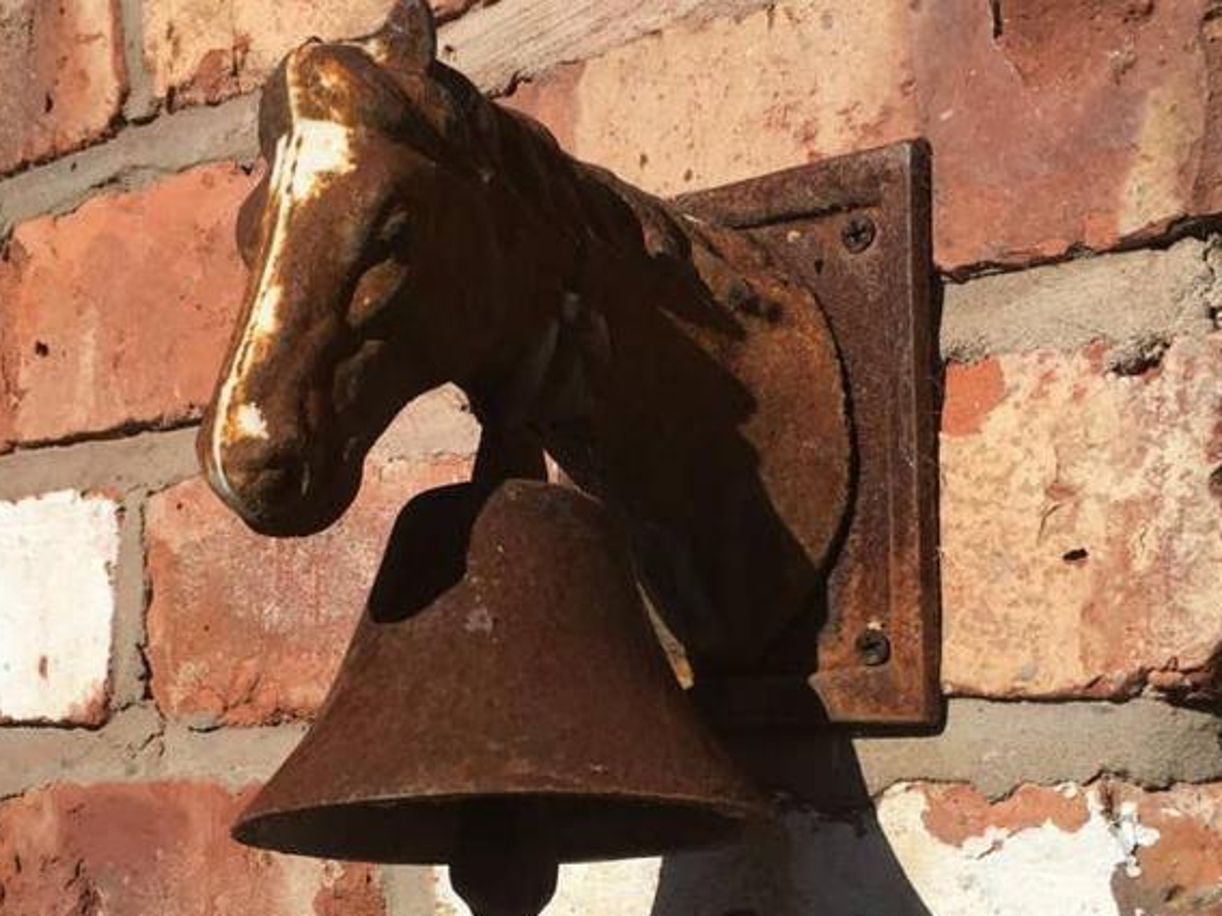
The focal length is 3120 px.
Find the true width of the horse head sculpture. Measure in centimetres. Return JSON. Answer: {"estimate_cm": 10.7}
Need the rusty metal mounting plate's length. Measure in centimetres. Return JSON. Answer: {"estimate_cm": 14.0}
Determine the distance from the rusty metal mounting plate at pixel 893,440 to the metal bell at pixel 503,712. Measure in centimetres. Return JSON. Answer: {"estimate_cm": 14.0}
